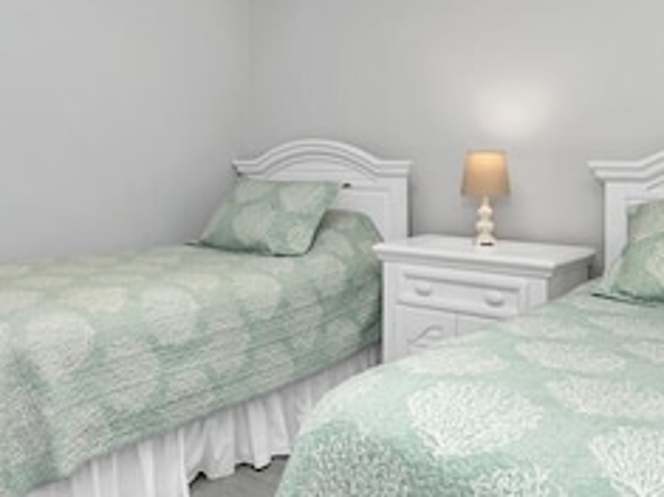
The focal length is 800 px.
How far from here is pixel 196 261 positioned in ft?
11.1

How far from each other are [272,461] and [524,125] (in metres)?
1.75

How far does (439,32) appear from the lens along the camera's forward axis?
12.0ft

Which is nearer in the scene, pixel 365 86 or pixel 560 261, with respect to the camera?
pixel 560 261

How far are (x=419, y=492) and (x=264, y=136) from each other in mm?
3200

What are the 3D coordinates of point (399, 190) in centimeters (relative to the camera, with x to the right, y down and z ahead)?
(31, -29, 379)

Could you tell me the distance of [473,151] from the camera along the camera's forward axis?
3.61m

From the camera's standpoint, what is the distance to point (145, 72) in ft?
12.6

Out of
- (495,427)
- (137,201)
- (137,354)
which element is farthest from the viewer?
(137,201)

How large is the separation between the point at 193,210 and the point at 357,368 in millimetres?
1262

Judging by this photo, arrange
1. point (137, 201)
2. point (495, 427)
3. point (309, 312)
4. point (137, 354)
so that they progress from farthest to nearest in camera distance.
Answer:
point (137, 201)
point (309, 312)
point (137, 354)
point (495, 427)

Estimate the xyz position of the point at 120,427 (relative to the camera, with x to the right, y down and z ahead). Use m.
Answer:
(-0.66, 0.54, 2.50)

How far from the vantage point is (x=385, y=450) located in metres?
1.49

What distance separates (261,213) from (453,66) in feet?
3.66

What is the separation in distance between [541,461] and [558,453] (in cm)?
3

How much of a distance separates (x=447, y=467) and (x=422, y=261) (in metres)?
1.82

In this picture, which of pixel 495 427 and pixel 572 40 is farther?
pixel 572 40

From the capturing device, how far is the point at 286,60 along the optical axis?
426 centimetres

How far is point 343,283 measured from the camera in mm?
3381

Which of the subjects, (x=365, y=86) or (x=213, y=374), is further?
(x=365, y=86)

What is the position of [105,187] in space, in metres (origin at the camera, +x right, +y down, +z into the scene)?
(-1.09, -0.30, 3.74)

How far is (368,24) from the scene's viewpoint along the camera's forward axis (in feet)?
12.8

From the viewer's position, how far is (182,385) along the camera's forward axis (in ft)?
8.80
